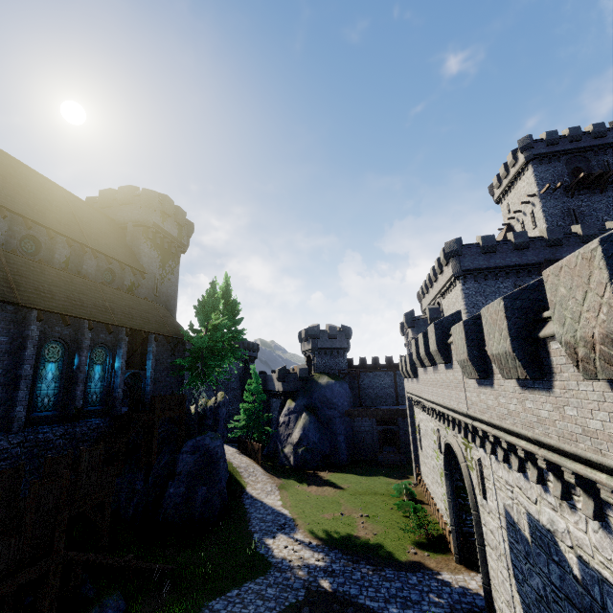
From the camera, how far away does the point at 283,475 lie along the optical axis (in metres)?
32.0

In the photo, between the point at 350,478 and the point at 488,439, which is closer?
the point at 488,439

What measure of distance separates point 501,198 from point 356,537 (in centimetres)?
4979

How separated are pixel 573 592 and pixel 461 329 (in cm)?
640

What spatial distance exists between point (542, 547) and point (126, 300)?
26316 millimetres

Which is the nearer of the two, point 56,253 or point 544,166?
point 56,253

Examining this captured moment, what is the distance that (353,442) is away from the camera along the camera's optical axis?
3775 centimetres

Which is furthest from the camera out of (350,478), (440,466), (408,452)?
(408,452)

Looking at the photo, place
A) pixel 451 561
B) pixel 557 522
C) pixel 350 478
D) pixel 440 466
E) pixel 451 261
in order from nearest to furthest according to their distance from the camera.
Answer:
pixel 557 522, pixel 451 561, pixel 440 466, pixel 350 478, pixel 451 261

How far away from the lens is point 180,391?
84.5ft

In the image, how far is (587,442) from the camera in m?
5.18

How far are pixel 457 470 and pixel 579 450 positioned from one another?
14.4 m

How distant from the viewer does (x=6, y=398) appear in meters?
14.4

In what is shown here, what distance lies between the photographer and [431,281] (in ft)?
140

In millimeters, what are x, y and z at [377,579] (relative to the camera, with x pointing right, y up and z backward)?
(3578, -13710, -15367)

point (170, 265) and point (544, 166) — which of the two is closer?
point (170, 265)

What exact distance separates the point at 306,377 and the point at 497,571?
32066mm

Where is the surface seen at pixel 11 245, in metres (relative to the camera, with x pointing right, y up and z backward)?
(-17.19, 3.54, -17.83)

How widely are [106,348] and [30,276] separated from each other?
5961 mm

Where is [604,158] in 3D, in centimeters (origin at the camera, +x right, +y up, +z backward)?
(3620, 1795, -3719)

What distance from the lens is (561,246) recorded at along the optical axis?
99.7 ft

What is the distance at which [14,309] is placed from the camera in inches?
593

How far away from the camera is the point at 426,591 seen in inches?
568
